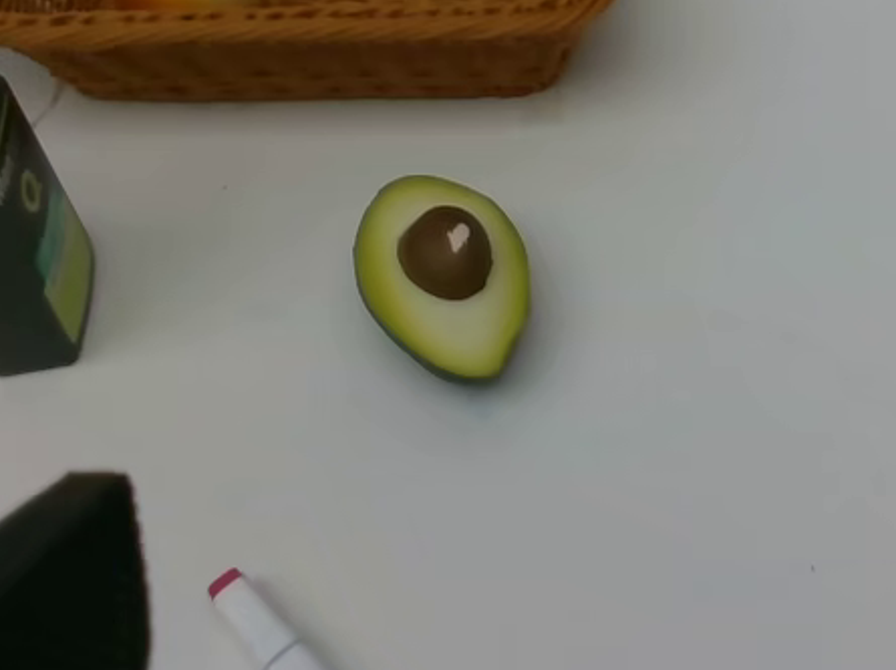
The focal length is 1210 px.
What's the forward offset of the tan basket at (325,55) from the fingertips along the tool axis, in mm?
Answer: 422
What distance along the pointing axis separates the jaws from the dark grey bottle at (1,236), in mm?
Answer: 286
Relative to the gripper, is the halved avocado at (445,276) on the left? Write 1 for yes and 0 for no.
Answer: 1
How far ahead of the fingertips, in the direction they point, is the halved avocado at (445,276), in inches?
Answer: 11.8
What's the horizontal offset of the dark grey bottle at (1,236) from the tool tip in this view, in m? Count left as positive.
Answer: 0.195
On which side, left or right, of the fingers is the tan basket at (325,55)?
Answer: left
